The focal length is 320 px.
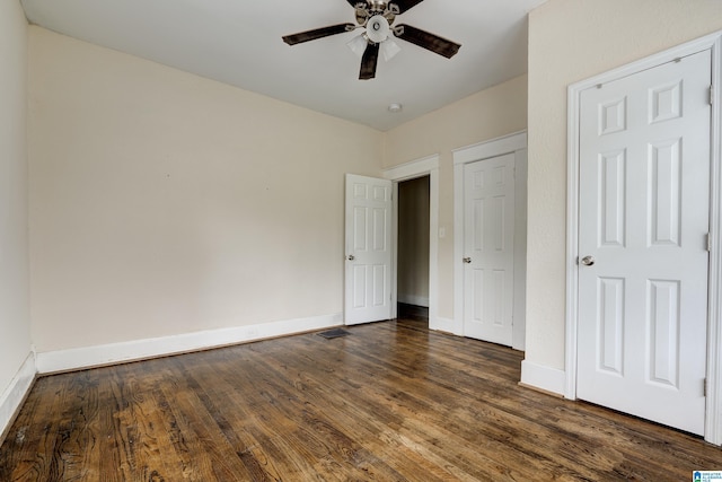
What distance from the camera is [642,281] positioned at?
2.01 meters

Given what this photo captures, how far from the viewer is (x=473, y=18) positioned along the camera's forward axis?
8.38 feet

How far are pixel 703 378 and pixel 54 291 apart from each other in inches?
182

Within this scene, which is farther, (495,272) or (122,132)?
(495,272)

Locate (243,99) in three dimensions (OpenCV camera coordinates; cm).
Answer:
(-137, -164, 375)

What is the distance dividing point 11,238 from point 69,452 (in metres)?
1.48

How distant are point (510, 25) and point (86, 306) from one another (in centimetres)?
435

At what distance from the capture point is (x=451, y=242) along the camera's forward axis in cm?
409

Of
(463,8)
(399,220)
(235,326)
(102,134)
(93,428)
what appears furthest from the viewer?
(399,220)

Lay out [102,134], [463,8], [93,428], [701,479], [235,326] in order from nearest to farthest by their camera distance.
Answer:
[701,479] < [93,428] < [463,8] < [102,134] < [235,326]

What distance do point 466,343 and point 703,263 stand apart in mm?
2233

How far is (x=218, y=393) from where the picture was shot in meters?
2.39

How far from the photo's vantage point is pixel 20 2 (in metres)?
2.42

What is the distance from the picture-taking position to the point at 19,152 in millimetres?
2406

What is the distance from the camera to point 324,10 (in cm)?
248

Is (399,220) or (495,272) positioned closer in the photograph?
(495,272)

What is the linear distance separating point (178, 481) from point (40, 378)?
2.12 metres

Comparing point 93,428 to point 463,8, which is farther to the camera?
point 463,8

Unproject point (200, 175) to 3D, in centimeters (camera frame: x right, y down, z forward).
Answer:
(-172, -70, 345)

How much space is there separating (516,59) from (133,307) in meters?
4.35

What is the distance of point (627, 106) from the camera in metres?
2.08

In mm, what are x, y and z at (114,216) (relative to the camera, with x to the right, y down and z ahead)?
(-2284, -230, 2990)

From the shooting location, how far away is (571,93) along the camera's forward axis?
232cm
